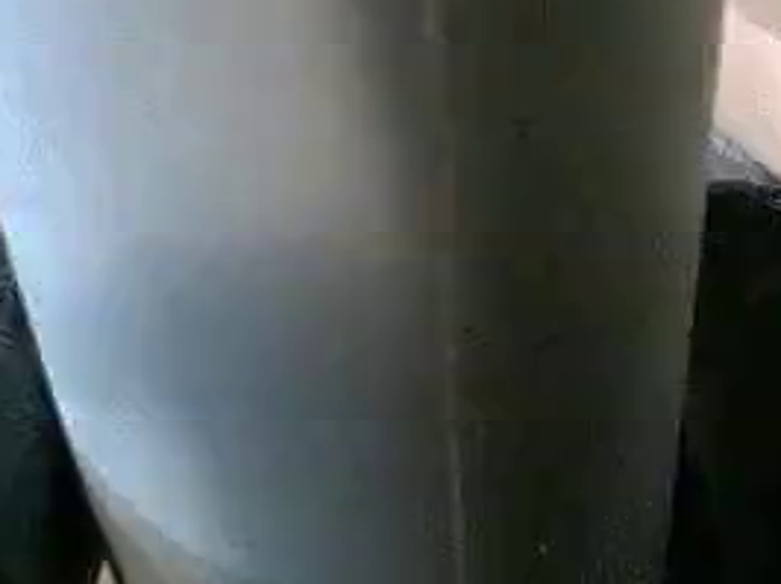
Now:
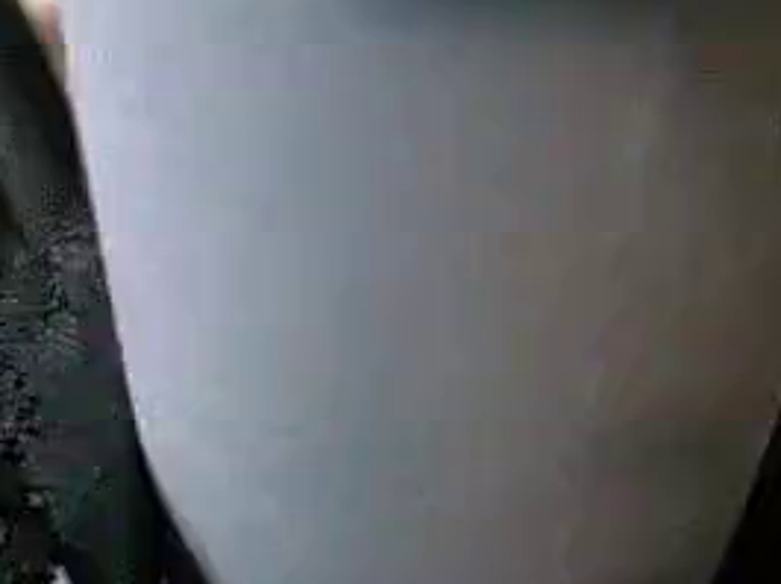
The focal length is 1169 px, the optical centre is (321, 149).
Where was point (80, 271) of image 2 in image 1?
on the gripper
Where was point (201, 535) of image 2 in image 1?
moved
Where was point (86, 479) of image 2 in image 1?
on the gripper
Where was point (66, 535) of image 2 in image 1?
on the gripper
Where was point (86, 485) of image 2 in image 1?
on the gripper
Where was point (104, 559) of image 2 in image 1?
on the gripper
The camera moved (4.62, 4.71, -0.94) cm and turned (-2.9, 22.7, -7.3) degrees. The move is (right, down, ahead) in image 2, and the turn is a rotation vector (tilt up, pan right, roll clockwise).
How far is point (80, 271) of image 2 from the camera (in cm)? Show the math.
Same point in image 1: it moves with the camera, so can't triangulate
Estimated depth ≈ 8.0 cm
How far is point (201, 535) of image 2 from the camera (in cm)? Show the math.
Same point in image 1: it moved, so can't triangulate
Estimated depth ≈ 7.0 cm
